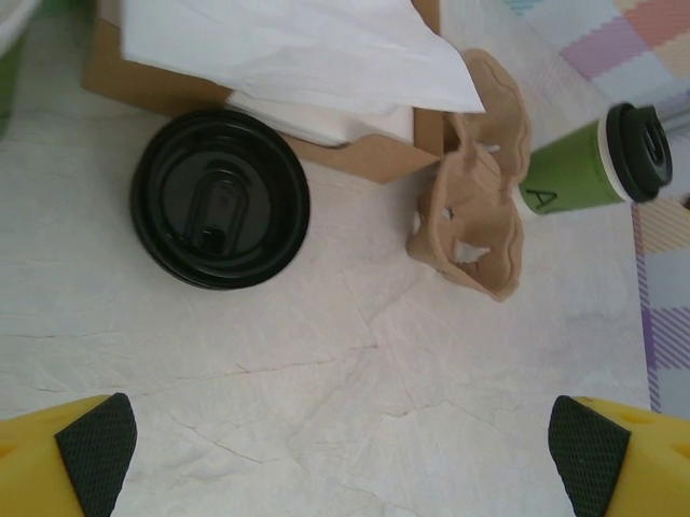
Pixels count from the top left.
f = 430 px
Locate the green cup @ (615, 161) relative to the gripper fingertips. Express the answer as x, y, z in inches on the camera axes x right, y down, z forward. (8.8, -4.6, 9.8)
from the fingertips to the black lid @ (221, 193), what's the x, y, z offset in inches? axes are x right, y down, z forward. (-2.5, -2.8, 5.2)
